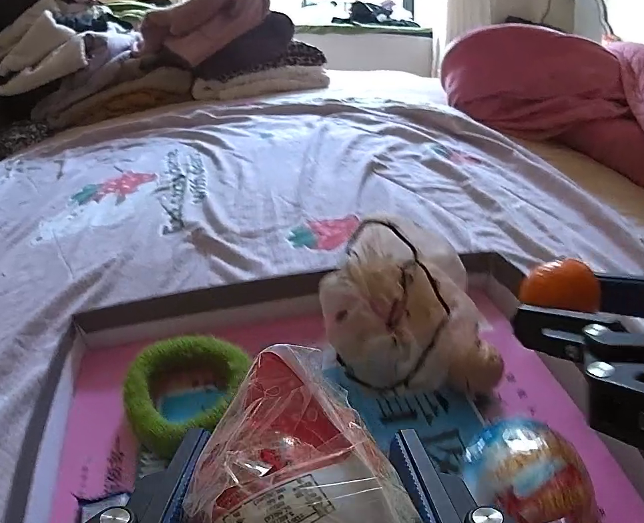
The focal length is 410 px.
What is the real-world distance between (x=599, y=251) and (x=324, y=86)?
37.91 inches

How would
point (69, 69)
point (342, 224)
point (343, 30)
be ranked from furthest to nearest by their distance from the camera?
1. point (343, 30)
2. point (69, 69)
3. point (342, 224)

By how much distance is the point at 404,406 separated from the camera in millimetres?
202

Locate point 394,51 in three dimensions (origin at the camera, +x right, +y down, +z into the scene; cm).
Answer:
(51.4, -150.8, 262.1)

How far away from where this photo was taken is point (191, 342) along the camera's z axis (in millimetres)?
221

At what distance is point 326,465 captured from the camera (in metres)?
0.070

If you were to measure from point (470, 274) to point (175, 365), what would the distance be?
8.26 inches

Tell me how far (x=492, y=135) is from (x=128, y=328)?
57.3cm

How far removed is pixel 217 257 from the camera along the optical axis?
0.338 metres

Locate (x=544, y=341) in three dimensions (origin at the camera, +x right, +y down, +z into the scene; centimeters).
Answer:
(8.8, 2.8, 14.3)

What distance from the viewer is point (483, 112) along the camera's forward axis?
737mm

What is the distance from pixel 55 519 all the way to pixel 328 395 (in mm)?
165

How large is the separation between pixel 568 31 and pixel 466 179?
10.822ft

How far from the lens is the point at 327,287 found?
23.7cm

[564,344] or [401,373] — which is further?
[401,373]

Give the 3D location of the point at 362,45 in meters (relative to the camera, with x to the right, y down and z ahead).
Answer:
(0.286, -1.508, 2.560)

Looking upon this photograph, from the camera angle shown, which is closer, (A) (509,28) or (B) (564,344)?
(B) (564,344)

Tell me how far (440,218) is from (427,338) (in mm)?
216

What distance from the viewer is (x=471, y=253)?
0.285 m

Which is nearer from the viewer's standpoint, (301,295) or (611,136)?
(301,295)

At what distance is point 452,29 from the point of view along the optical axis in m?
2.435

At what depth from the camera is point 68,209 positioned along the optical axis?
43.1 cm

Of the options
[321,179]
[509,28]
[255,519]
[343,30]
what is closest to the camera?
[255,519]
